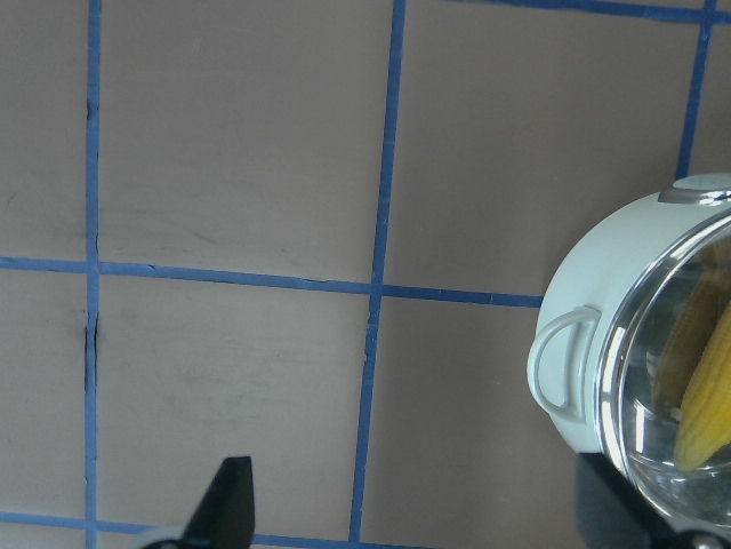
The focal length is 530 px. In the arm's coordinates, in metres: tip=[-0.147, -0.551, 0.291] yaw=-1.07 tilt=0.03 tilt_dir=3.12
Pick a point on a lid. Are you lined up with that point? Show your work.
Lid: at (664, 386)
Where the gripper would land: (388, 299)
Error right in the picture ≈ 0.214 m
Error up in the picture ≈ -0.061 m
Picture right, in the arm's axes = (cos(yaw), sin(yaw)) = (cos(-1.07), sin(-1.07)) = (0.480, -0.877)
Picture up, in the arm's axes = (-sin(yaw), cos(yaw)) = (0.877, 0.480)
Move = error right × picture right + error up × picture up = 0.214 × (0.480, -0.877) + (-0.061) × (0.877, 0.480) = (0.049, -0.217) m
Target = tip + move = (-0.147, -0.551) + (0.049, -0.217) = (-0.098, -0.768) m
Distance to move = √(0.049² + (-0.217)²) = 0.222 m
Lined up (within 0.02 m)? 0.222 ≥ 0.02, so no
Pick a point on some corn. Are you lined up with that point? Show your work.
Corn: at (704, 431)
Where the gripper would land: (388, 299)
Error right in the picture ≈ 0.226 m
Error up in the picture ≈ -0.084 m
Picture right, in the arm's axes = (cos(yaw), sin(yaw)) = (cos(-1.07), sin(-1.07)) = (0.480, -0.877)
Picture up, in the arm's axes = (-sin(yaw), cos(yaw)) = (0.877, 0.480)
Move = error right × picture right + error up × picture up = 0.226 × (0.480, -0.877) + (-0.084) × (0.877, 0.480) = (0.035, -0.239) m
Target = tip + move = (-0.147, -0.551) + (0.035, -0.239) = (-0.112, -0.790) m
Distance to move = √(0.035² + (-0.239)²) = 0.242 m
Lined up (within 0.02 m)? 0.242 ≥ 0.02, so no
